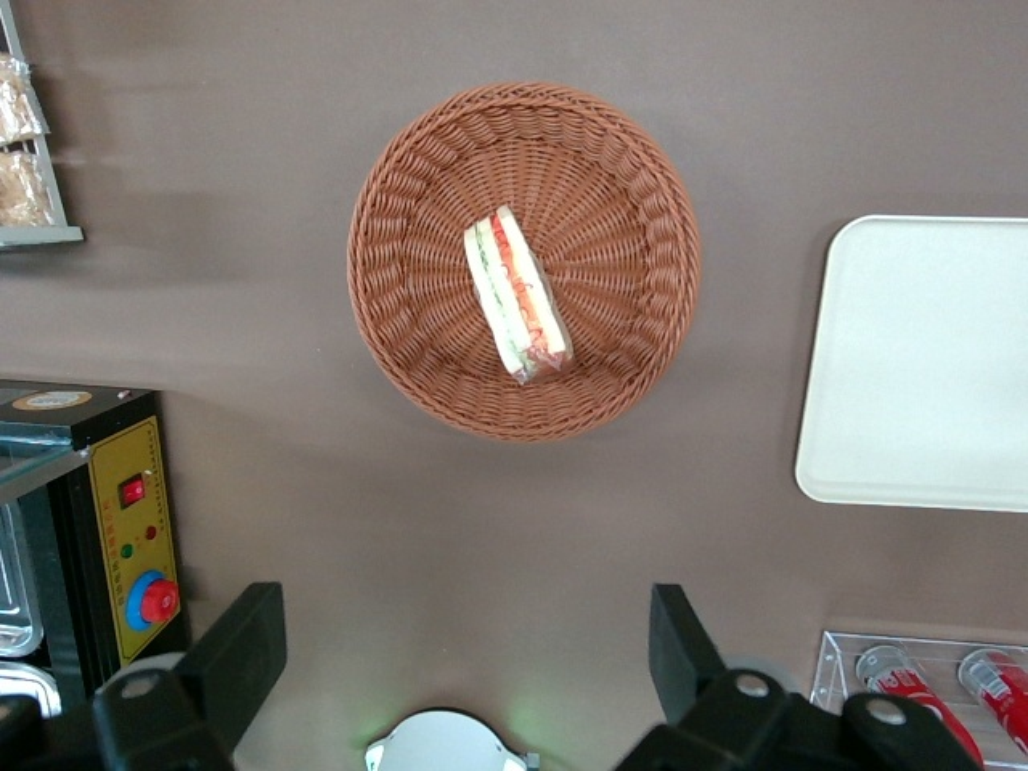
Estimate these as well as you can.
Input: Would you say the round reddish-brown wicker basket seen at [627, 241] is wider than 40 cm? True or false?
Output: false
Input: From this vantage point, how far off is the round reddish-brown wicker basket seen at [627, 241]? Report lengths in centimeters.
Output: 53.9 cm
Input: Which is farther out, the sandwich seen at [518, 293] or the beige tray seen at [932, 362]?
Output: the beige tray
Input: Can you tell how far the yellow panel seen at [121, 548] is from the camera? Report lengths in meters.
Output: 0.592 m
